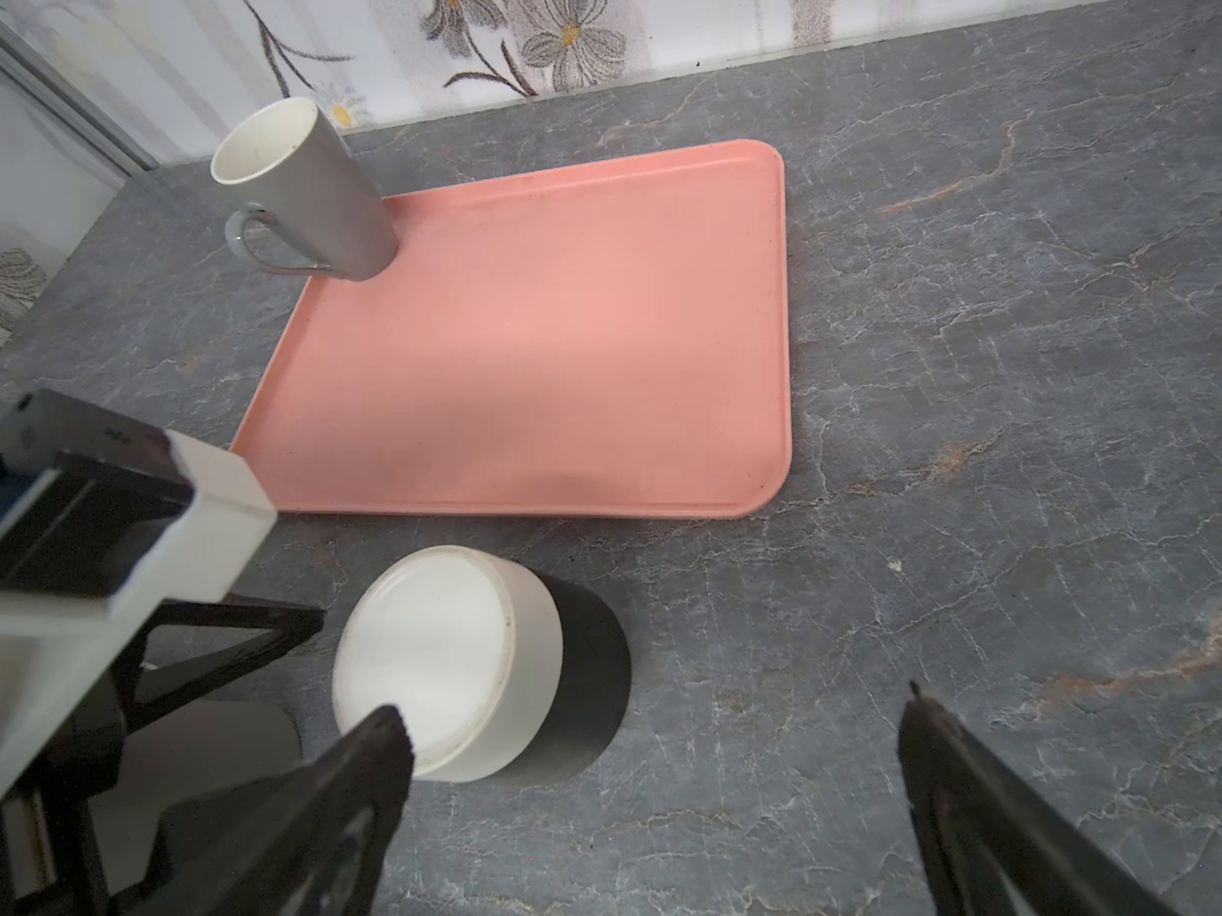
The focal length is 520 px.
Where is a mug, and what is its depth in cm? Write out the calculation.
Position in the image: (293, 173)
Edge pixels: (232, 250), (358, 164)
Size in the image = √((358 - 232)² + (250 - 164)²) = 153 px
Real size ≈ 10.0 cm
Distance from the camera = focal length · real size / size in the image = 520 · 10.0 / 153 = 34.0 cm
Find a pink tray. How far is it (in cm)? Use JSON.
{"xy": [558, 364], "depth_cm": 33.9}
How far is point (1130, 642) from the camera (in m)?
0.212
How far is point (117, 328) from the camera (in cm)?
48.9
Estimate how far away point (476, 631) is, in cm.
17.3
